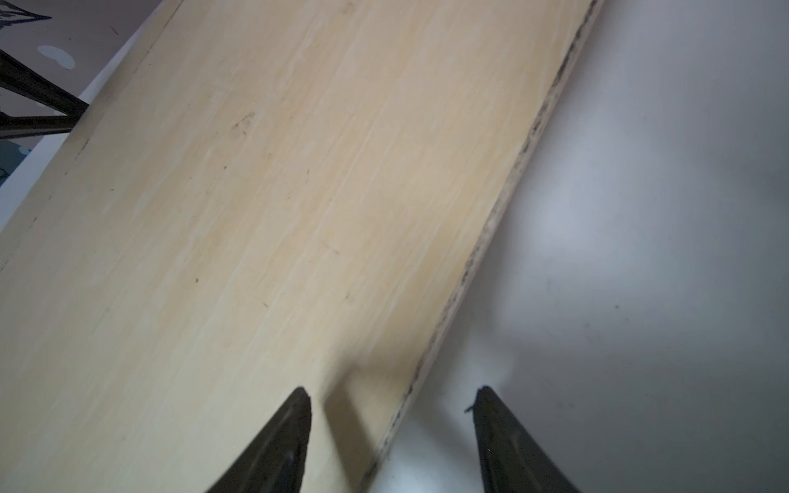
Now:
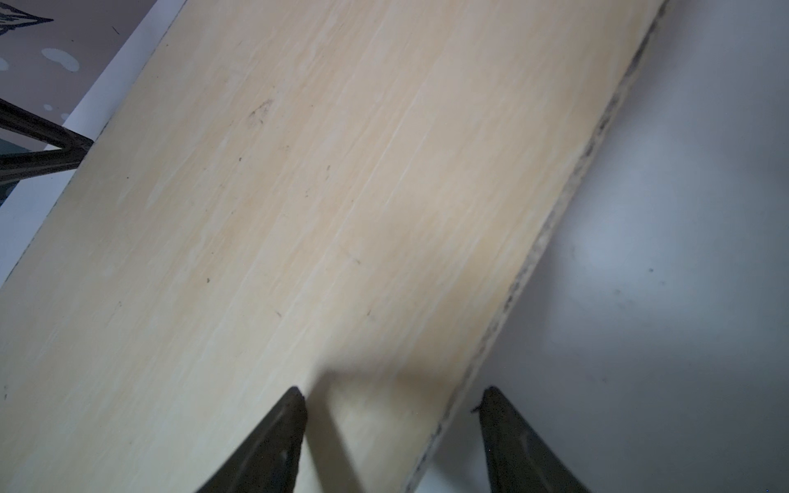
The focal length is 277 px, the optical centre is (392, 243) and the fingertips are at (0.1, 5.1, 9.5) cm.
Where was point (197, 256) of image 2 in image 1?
[185, 259]
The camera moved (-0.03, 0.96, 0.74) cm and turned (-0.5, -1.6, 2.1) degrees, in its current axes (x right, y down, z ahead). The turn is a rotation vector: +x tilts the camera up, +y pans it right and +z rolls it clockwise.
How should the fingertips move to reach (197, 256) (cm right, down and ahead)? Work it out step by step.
Match in image 1: (185, 259)
Lens distortion: small, but non-square pixels can throw off triangulation
Depth by eye ≈ 13.3 cm
Right of the camera = (x - centre x) * depth / focal length = (197 - 392) * 13.3 / 277 = -9.4 cm
Down from the camera = (y - centre y) * depth / focal length = (256 - 243) * 13.3 / 277 = 0.6 cm
Offset = (right, down, depth) - fingertips = (-9.4, 0.6, 13.3) - (0.1, 5.1, 9.5) = (-9.5, -4.5, 3.8) cm
Is that point where the fingertips would close? no
